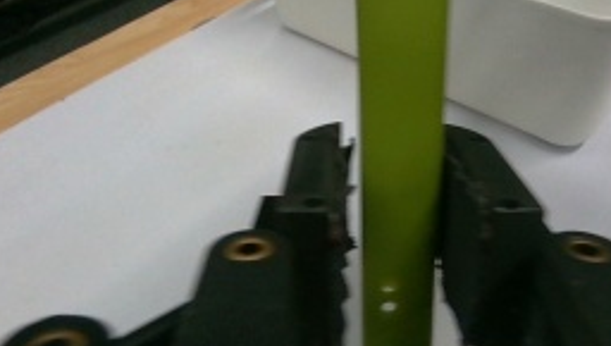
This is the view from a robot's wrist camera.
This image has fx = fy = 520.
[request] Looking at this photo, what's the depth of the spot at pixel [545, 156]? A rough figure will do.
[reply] about 30 cm
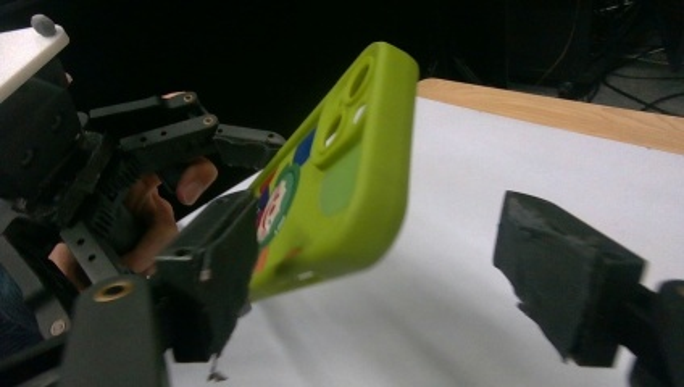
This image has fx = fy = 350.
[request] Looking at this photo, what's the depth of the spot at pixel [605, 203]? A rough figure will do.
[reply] about 32 cm
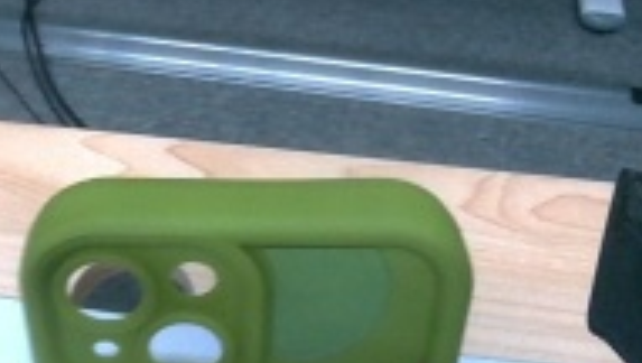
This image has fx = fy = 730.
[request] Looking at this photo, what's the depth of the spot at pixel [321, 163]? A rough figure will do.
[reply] about 33 cm
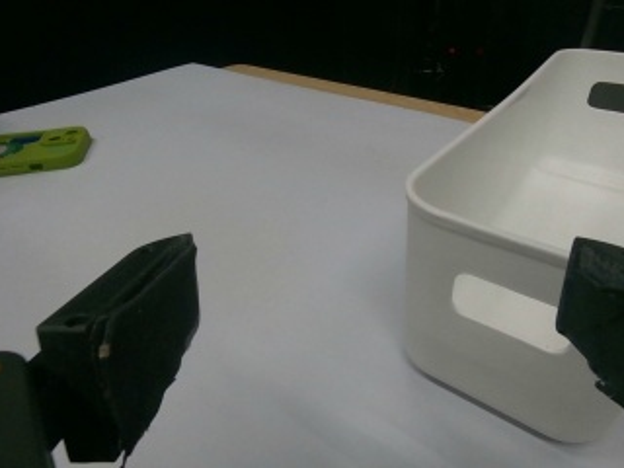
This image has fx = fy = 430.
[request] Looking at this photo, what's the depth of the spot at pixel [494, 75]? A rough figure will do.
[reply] about 170 cm
